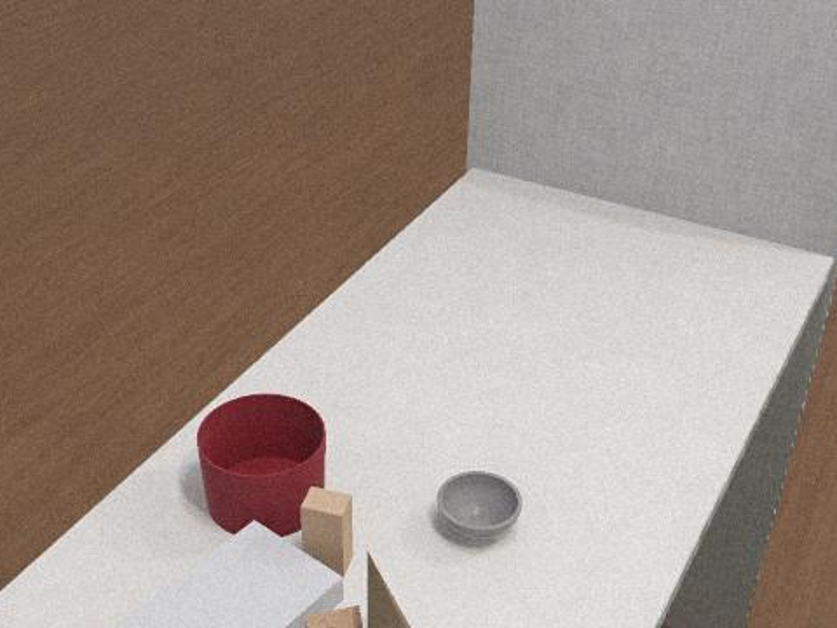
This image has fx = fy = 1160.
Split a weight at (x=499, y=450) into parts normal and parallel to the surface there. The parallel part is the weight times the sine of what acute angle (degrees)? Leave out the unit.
0
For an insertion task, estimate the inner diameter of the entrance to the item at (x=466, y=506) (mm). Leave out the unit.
79
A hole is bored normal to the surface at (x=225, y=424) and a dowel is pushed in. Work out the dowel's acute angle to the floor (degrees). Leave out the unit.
2
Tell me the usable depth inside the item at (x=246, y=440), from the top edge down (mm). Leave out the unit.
87
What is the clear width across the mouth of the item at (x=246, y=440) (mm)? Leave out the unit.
131
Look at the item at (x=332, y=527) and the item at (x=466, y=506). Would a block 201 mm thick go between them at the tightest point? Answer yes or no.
no
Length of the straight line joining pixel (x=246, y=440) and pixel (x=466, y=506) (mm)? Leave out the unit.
255
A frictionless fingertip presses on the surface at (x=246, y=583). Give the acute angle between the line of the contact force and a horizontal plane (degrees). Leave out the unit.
90
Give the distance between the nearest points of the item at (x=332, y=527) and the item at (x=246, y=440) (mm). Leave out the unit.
26
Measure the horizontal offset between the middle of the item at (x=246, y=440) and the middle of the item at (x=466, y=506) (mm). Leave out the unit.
231
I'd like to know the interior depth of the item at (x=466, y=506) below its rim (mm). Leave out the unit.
36
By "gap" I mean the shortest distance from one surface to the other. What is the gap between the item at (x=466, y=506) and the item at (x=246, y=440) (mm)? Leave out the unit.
122
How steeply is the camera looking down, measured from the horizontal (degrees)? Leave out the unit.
34
